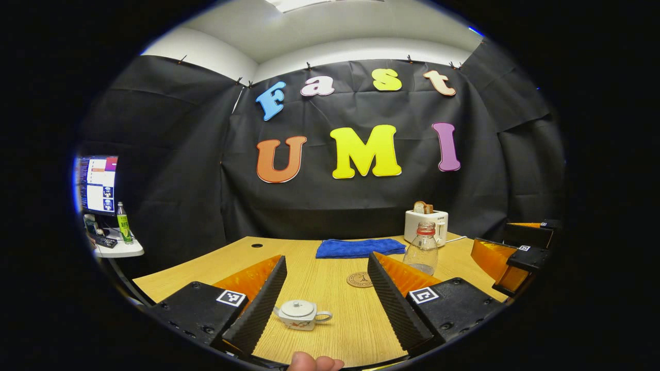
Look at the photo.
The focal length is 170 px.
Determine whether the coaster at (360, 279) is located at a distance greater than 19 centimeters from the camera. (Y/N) Y
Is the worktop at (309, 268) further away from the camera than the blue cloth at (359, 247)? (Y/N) N
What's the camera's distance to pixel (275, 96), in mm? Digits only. 930
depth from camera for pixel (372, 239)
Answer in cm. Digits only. 71.3
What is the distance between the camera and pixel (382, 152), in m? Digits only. 0.752
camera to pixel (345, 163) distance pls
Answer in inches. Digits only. 31.0
